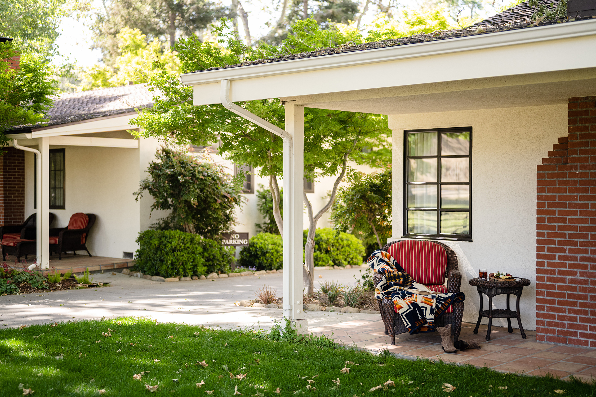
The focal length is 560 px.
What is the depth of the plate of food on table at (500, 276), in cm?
630.5
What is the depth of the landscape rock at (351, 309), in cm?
784.0
